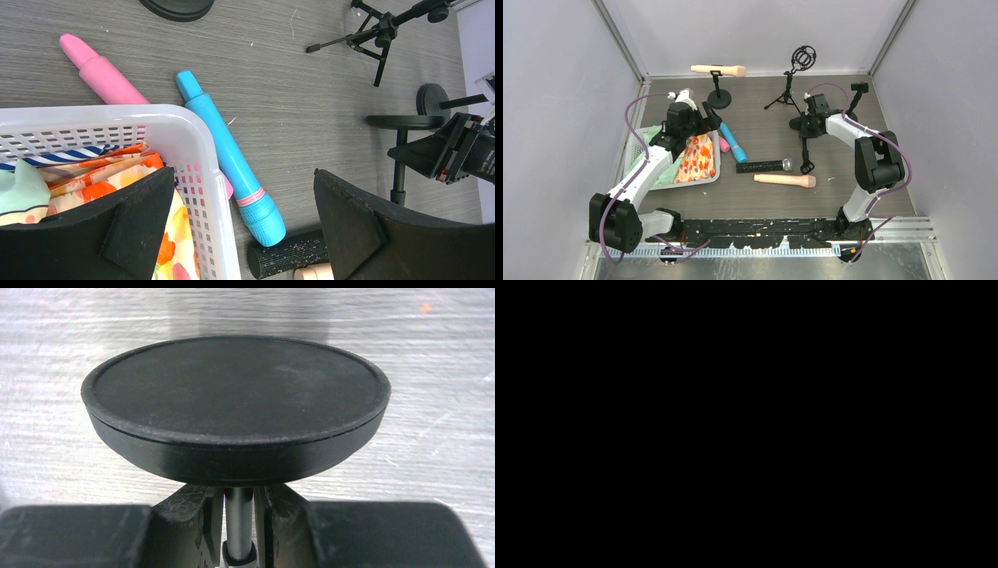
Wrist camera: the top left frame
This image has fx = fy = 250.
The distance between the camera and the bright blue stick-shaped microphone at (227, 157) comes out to 29.5 centimetres.
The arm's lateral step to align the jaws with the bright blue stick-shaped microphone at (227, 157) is 2.0 centimetres left.
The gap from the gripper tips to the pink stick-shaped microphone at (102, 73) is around 19.0 centimetres.
